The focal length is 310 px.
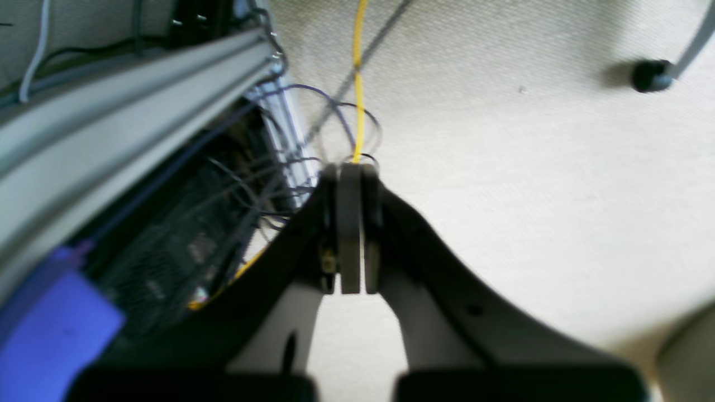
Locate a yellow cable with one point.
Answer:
(357,73)

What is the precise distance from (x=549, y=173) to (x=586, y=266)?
0.290 metres

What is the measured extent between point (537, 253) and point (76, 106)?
782 mm

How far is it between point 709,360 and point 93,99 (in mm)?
1213

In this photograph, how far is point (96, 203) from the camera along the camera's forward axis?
0.165 metres

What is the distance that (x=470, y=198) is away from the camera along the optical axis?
2.009 ft

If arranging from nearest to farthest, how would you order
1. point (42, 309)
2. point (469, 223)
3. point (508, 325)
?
1. point (508, 325)
2. point (42, 309)
3. point (469, 223)

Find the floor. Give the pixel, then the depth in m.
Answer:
[530,168], 0.575 m

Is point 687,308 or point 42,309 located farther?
point 687,308

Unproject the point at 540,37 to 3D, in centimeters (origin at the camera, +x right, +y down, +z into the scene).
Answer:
(27.7, -24.8, 45.9)

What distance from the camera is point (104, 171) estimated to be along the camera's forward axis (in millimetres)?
175

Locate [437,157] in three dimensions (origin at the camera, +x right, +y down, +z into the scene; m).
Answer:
(0.146, -0.082, 0.566)

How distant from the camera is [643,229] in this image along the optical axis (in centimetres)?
64.7

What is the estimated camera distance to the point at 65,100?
0.527 feet

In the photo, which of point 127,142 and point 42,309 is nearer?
point 42,309

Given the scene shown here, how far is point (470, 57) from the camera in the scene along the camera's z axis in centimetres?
47.6

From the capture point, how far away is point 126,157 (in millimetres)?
189

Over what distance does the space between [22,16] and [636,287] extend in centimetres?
135.3

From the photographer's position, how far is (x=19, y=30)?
49.0 cm
